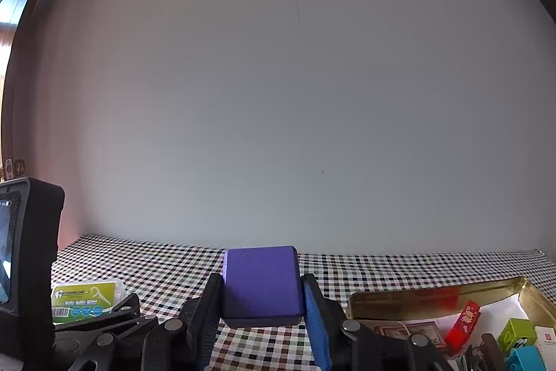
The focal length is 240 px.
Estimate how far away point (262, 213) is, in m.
0.389
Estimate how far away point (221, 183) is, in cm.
38.6
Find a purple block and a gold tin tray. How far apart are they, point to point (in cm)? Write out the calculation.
Purple block: pixel (262, 294), depth ≈ 10.5 cm
Gold tin tray: pixel (421, 303), depth ≈ 19.4 cm
Offset across the image ≈ 17.4 cm
Depth offset = 19.4 - 10.5 = 8.9 cm
Straight-line distance = sqrt(offset across the image^2 + depth offset^2) = sqrt(17.4^2 + 8.9^2) = 19.5 cm
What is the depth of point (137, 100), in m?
0.363
